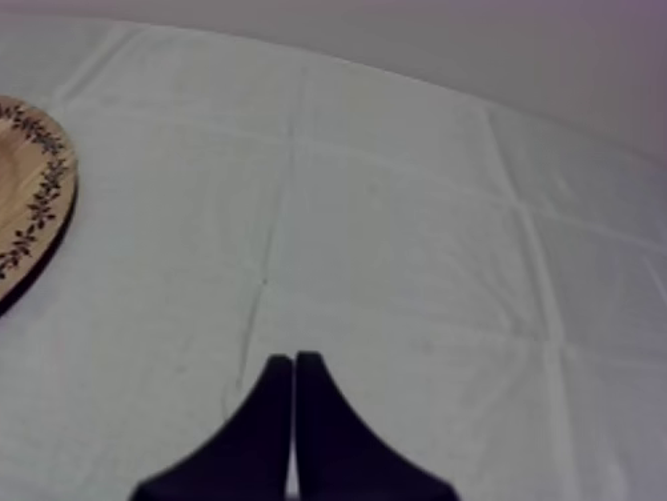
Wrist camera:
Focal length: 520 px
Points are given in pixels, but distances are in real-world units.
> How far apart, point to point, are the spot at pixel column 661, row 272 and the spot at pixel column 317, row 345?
around 394 mm
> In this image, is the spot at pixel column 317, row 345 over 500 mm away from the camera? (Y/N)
N
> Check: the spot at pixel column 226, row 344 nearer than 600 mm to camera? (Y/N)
Y
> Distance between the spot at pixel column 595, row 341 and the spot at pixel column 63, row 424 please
around 387 mm
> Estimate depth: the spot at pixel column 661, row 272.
around 473 mm
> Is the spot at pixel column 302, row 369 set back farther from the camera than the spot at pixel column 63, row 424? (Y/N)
N
